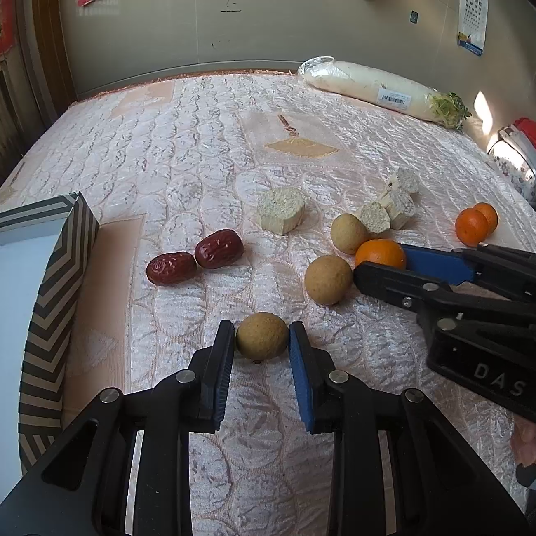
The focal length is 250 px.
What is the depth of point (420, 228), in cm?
17.9
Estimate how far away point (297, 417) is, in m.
0.105
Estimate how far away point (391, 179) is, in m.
0.190
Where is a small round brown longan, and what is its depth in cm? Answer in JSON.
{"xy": [262, 335], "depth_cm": 11.0}
